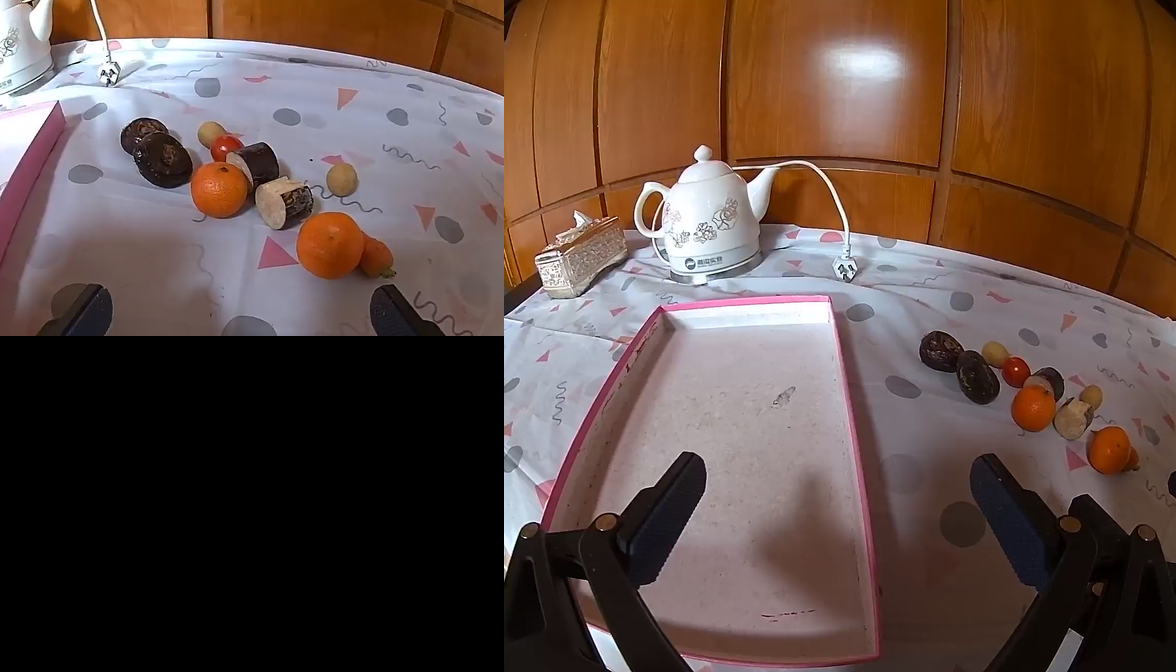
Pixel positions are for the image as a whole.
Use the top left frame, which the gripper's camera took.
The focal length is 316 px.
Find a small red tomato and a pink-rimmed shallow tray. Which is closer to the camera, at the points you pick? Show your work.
Small red tomato: pixel (226, 146), depth ≈ 25.7 cm
Pink-rimmed shallow tray: pixel (7, 214), depth ≈ 18.5 cm
Depths: 18.5 < 25.7
Closer to the camera: pink-rimmed shallow tray
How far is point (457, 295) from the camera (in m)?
0.17
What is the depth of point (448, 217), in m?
0.23
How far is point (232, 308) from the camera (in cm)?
16.9
